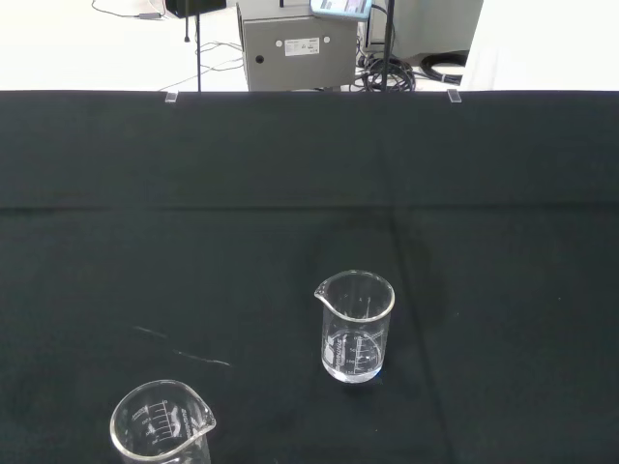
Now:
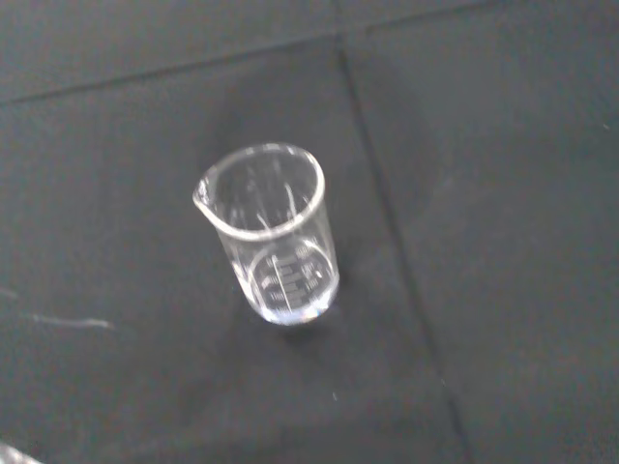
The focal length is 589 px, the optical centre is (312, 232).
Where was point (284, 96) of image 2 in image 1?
[351, 239]
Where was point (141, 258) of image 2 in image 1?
[251, 326]
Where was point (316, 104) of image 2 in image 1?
[373, 249]
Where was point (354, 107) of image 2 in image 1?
[398, 256]
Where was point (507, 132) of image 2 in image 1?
[497, 291]
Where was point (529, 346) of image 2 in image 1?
[499, 423]
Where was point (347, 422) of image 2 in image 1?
[383, 449]
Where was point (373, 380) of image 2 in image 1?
[401, 427]
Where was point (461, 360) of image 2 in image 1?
[457, 424]
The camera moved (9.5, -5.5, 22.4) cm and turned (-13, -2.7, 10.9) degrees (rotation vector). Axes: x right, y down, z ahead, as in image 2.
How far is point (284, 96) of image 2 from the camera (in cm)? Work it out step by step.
In image 1: (351, 239)
Lens distortion: small
With the camera's turn undone = (351, 239) rotated by (13, 2.7, -10.9) degrees = (368, 93)
Parallax in x = 368 - 284 = 84 px
Pixels from centre = 368 - 312 = 56 px
Depth = (focal length · move right - pixels from centre · move ahead) / parallax = (589 · 9.5 - 56 · 22.4) / 84 = (5595.5 - 1254.4) / 84 = 4341.1 / 84 = 51.7 cm
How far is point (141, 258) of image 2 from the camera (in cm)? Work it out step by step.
In image 1: (251, 326)
Lens distortion: small
With the camera's turn undone = (251, 326) rotated by (13, 2.7, -10.9) degrees = (285, 199)
Parallax in x = 285 - 141 = 144 px
Pixels from centre = 285 - 312 = -27 px
Depth = (focal length · move right - pixels from centre · move ahead) / parallax = (589 · 9.5 - (-27) · 22.4) / 144 = (5595.5 - (-604.8)) / 144 = 6200.3 / 144 = 43.1 cm
